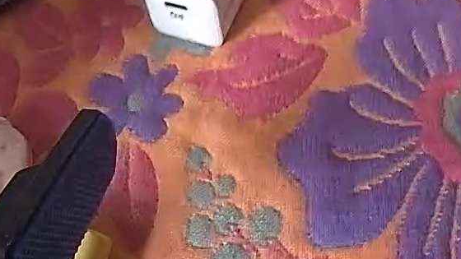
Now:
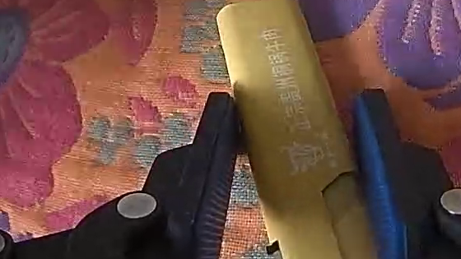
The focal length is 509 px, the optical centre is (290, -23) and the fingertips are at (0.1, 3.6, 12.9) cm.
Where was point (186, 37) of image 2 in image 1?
[193, 228]
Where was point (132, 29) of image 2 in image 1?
[130, 206]
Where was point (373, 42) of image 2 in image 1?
[393, 252]
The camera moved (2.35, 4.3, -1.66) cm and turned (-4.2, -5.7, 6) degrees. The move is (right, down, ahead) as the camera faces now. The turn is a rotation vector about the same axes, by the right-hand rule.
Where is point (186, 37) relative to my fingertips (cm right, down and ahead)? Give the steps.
In image 1: (193, 228)
Lens distortion: too large to triangulate
Depth: about 14.7 cm
Right of the camera = (x - centre x) * depth / focal length = (186 - 290) * 14.7 / 509 = -3.0 cm
Down from the camera = (y - centre y) * depth / focal length = (37 - (-23)) * 14.7 / 509 = 1.7 cm
Offset = (right, down, depth) - fingertips = (-3.0, 1.7, 14.7) - (0.1, 3.6, 12.9) = (-3.1, -1.9, 1.8) cm
Is that point where the fingertips would close? no
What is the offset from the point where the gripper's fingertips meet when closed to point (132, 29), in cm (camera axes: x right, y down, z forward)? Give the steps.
In image 1: (130, 206)
Lens distortion: too large to triangulate
Depth: about 15.3 cm
Right of the camera: about -4.9 cm
Down from the camera: about 1.6 cm
Offset = (right, down, depth) - fingertips = (-4.9, 1.6, 15.3) - (0.1, 3.6, 12.9) = (-5.0, -2.0, 2.4) cm
Is that point where the fingertips would close? no
